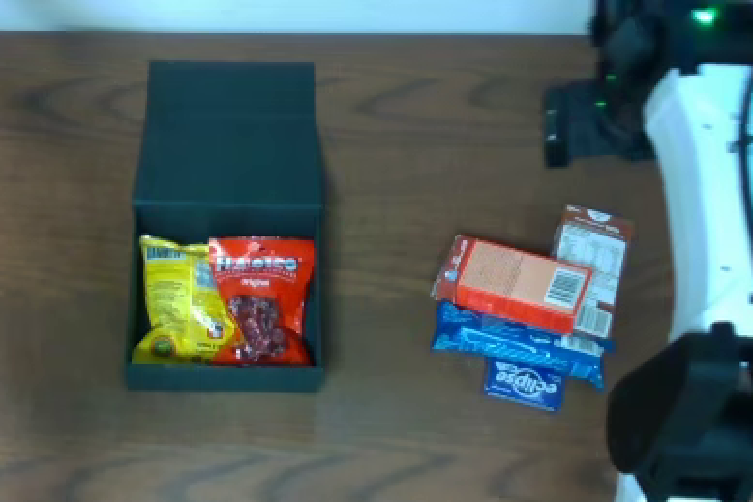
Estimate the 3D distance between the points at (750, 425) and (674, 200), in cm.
14.6
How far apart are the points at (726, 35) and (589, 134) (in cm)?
19.3
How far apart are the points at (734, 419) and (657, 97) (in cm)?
21.0
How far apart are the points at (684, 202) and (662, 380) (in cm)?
11.6
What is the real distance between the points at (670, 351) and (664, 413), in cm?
3.6
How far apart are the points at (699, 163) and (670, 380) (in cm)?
13.5
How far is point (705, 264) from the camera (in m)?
0.51
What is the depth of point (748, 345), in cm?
49.5
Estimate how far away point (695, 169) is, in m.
0.53
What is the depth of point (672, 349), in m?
0.50
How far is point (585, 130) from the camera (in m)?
0.74
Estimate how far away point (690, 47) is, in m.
0.55
